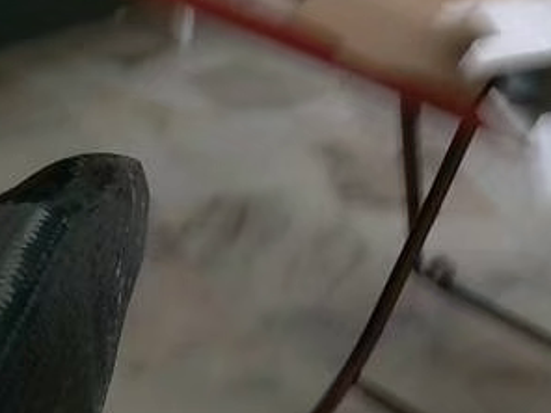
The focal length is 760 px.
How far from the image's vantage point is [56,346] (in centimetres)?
7.3

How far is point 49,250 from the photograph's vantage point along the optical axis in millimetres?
71

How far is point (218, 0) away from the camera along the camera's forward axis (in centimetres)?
35.9

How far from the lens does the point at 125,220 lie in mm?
94

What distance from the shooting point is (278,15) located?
1.130 ft

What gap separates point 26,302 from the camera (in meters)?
0.067

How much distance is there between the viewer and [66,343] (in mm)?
75

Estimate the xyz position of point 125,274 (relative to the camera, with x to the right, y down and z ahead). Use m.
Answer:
(-0.018, 0.008, 0.096)

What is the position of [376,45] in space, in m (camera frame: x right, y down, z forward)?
(0.044, -0.069, 0.316)

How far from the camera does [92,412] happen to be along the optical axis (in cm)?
8.6

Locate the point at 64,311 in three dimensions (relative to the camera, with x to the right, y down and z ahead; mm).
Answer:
(-20, 10, 74)

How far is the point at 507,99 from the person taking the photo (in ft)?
0.872
